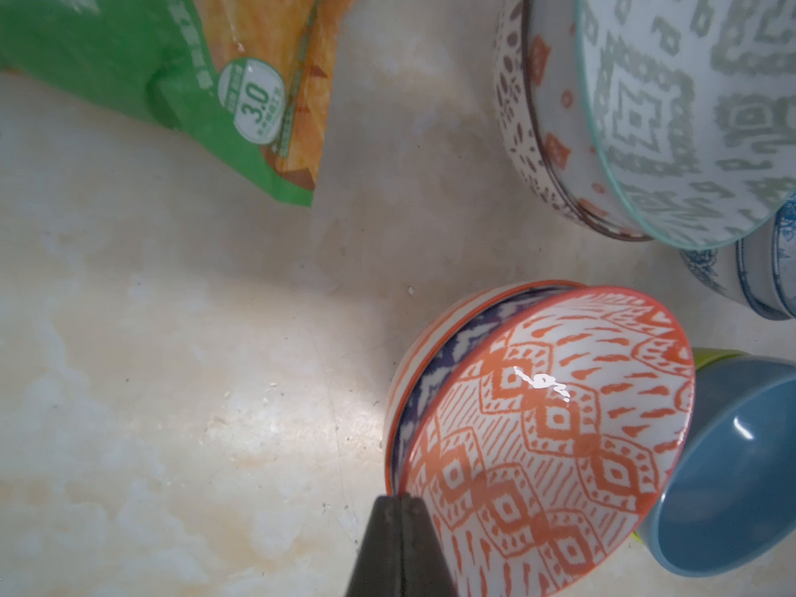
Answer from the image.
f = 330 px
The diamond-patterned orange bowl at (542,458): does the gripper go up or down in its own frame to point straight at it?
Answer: Down.
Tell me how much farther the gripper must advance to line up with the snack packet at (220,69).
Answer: 4.5 cm.
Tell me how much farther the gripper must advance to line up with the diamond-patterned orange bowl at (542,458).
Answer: 4.4 cm.
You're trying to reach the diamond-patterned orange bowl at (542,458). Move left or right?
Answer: Right.
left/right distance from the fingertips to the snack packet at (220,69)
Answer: Left: 4.5 cm.
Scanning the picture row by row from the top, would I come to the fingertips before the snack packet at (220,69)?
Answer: No.
